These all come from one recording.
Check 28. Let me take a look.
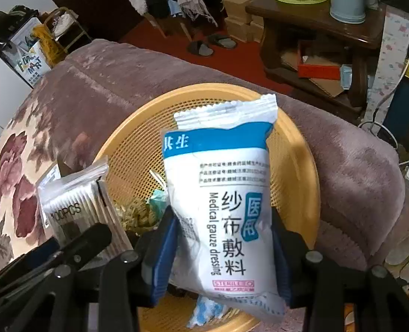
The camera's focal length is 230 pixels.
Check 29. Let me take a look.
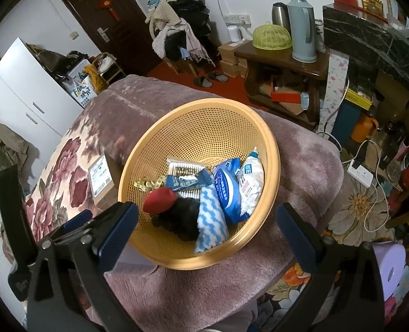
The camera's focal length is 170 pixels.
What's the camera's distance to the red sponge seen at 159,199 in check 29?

10.0 inches.

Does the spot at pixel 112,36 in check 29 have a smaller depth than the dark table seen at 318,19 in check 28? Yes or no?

No.

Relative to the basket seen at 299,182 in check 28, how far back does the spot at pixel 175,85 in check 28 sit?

11.6 inches.

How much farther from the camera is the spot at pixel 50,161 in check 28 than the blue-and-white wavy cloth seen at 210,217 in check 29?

12.2 inches.

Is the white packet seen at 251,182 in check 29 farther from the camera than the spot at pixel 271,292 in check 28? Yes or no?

Yes.

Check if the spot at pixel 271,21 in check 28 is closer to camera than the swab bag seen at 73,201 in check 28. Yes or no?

No.

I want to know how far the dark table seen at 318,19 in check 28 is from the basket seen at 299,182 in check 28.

28.5 inches.

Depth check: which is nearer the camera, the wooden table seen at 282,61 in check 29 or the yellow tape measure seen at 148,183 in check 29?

The yellow tape measure.

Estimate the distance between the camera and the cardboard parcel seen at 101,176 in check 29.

15.6 inches.

